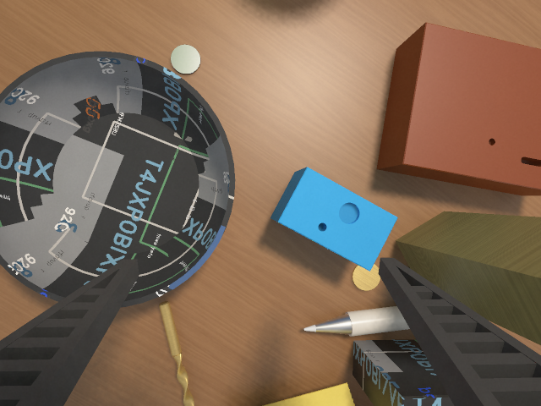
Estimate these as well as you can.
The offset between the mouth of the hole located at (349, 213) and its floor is 0.3 centimetres.
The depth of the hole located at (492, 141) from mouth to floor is 0.4 centimetres.
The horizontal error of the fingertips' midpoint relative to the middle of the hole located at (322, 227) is 4.1 centimetres.
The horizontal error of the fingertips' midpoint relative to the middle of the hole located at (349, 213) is 5.8 centimetres.
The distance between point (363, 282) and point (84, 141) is 20.1 centimetres.
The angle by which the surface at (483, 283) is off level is 90°.
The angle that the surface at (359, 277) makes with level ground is 0°.
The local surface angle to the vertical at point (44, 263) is 23°.
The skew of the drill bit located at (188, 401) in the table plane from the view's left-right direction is 77°.
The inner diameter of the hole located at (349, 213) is 1.2 centimetres.
